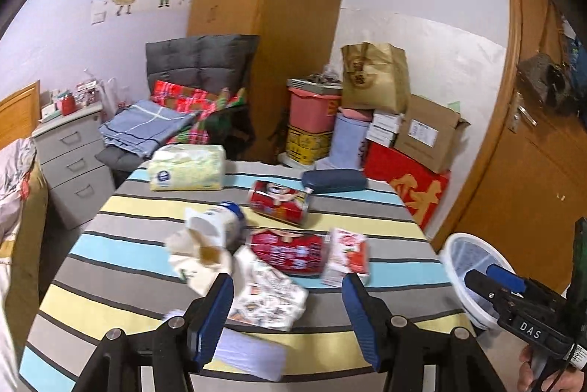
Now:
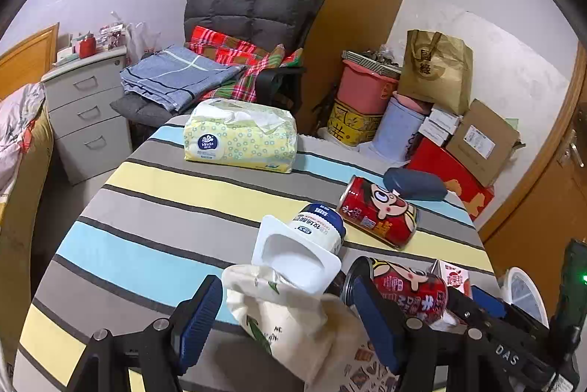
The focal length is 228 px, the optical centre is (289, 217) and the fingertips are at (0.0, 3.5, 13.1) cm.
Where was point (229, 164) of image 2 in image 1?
[180, 189]
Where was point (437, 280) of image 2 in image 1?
[315, 236]
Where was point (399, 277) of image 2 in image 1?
[273, 234]
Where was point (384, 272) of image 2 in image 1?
[261, 232]
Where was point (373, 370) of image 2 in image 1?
[263, 302]
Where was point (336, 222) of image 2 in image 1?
[235, 209]
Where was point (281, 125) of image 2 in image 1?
[209, 157]
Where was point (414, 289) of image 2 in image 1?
[287, 241]
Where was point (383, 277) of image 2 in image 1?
[258, 235]
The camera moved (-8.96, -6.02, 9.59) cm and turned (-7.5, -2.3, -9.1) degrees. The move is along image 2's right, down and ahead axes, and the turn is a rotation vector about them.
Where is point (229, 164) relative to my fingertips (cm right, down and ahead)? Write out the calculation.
Match in image 1: (180, 189)
Lens distortion: too large to triangulate
Depth ~ 25.7 cm
Right of the camera ~ -7.1 cm
Down from the camera ~ -6.3 cm
From the fingertips = (right, down, depth) - fingertips = (-7.1, -6.3, 25.7) - (0.0, 3.5, 13.1) = (-7.1, -9.8, 12.6) cm
Between the fingers? no
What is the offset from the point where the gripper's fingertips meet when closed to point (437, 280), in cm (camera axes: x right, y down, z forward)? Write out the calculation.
Match in image 1: (315, 236)
Lens distortion: too large to triangulate
Depth ~ 15.6 cm
Right of the camera ~ 12.4 cm
Down from the camera ~ 5.2 cm
From the fingertips = (right, down, depth) - fingertips = (12.4, 5.2, 15.6) - (0.0, 3.5, 13.1) = (12.4, 1.7, 2.5) cm
Between the fingers? no
